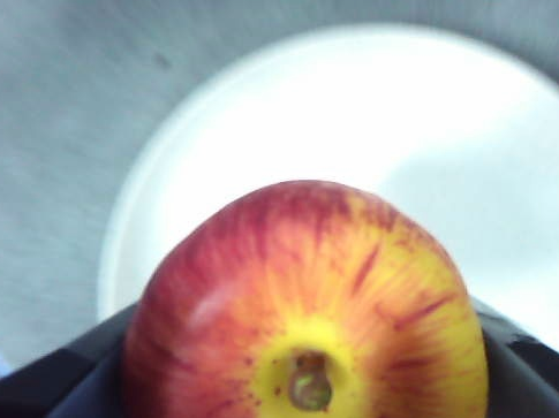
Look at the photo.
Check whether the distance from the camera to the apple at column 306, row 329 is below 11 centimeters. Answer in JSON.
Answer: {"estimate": true}
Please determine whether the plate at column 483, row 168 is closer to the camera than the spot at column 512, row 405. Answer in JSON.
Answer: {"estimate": false}
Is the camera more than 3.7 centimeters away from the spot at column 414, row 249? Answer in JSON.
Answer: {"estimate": true}
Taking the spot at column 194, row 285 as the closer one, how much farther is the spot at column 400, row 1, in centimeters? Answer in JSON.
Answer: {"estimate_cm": 12.8}
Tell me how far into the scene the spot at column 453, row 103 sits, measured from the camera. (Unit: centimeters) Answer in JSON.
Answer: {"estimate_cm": 19.6}
